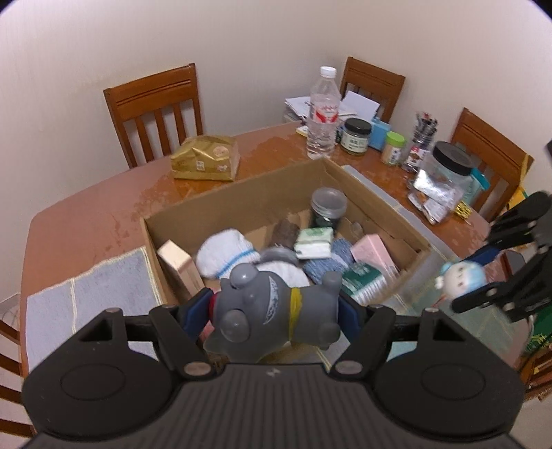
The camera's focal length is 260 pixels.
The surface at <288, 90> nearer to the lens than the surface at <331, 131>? No.
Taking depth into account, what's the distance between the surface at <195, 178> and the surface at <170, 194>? 2.5 inches.
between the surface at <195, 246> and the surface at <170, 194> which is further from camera The surface at <170, 194>.
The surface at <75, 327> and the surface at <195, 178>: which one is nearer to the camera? The surface at <75, 327>.
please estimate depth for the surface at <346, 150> 24.3 inches.
